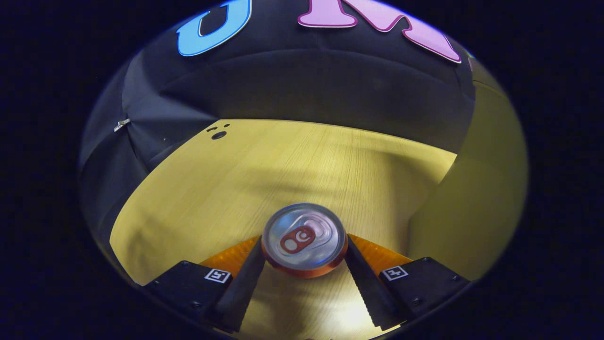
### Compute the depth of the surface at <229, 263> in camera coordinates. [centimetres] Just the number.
8.3

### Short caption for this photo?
Gripper holding a drink can over a table

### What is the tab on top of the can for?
Opening the can

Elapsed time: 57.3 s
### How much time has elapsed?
The elapsed time is 57.3 s.

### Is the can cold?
The photo can't show the can's temperature, so I can't tell.

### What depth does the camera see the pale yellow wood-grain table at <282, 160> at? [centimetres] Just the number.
31.9

